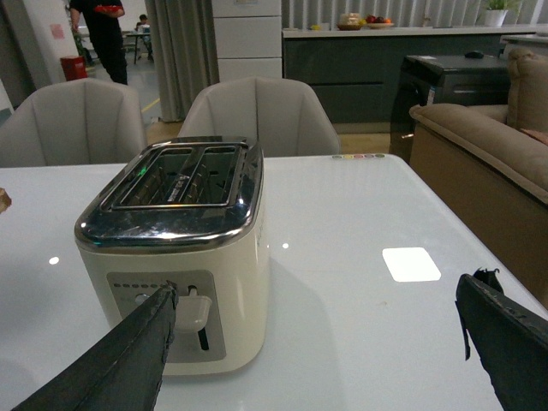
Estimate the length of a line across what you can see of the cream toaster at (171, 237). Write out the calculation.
True size ≈ 27.2 cm
Opposite edges: (165, 141), (180, 375)
Size in pixels = √((180 - 165)² + (375 - 141)²) = 234 px
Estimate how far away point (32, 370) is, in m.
0.375
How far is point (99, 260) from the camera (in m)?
0.257
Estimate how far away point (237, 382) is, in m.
0.356
